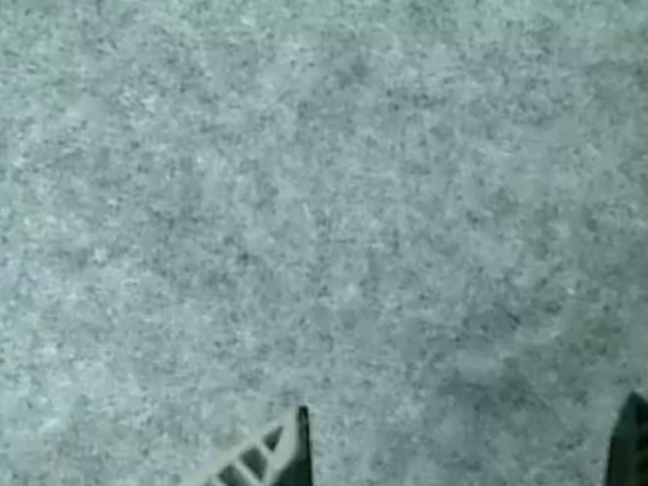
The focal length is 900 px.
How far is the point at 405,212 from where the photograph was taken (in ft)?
0.602

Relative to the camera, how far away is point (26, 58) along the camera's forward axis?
0.615 feet

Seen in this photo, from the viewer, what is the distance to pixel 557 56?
0.186 m

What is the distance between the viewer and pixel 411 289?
7.17 inches

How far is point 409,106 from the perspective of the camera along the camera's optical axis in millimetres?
186

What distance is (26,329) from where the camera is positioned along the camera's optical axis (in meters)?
0.183

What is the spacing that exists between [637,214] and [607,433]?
0.046 metres

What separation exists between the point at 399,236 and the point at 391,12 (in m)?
0.045

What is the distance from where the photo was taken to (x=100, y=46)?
0.187 m

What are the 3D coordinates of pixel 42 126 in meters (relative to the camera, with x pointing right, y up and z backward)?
(-0.055, 0.022, -0.186)

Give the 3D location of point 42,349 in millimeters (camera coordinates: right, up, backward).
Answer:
(-55, -21, -182)

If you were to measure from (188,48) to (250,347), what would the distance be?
61 millimetres

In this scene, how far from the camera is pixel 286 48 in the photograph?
0.187 meters

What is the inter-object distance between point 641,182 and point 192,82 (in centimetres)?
9.4

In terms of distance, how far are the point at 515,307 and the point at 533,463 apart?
0.106 ft

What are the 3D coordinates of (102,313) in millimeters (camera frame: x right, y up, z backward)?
(-44, -14, -183)

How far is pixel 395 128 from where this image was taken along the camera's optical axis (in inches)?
7.29

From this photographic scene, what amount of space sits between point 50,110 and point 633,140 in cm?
11.7
